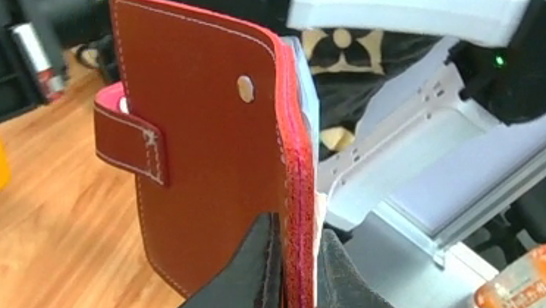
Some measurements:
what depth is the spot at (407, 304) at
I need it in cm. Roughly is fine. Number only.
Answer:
88
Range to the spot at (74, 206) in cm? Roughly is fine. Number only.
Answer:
66
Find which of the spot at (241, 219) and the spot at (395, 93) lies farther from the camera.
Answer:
spot at (395, 93)
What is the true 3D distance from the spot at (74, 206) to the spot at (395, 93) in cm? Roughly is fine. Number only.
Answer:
49
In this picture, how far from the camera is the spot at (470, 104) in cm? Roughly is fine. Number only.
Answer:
53
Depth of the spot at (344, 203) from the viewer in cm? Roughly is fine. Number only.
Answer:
62
